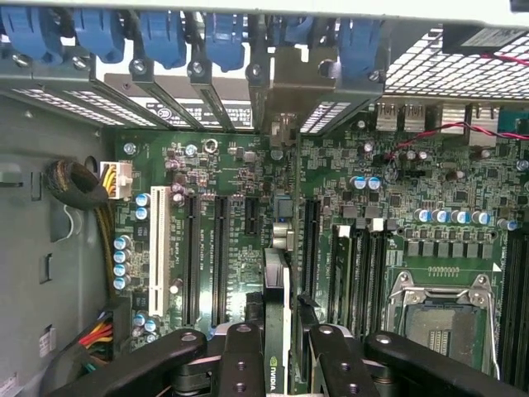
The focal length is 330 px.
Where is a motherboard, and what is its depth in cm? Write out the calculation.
Pixel: (393, 231)
Endpoints: (116, 215), (512, 245)
Span in the image = √((512 − 116)² + (245 − 215)²) = 397 px
Actual span ≈ 27.5 cm
Distance from the camera = focal length × actual span / span in the image = 330 × 27.5 / 397 = 22.9 cm
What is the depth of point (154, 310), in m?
0.215
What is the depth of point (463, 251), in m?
0.222
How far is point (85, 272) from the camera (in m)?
0.202
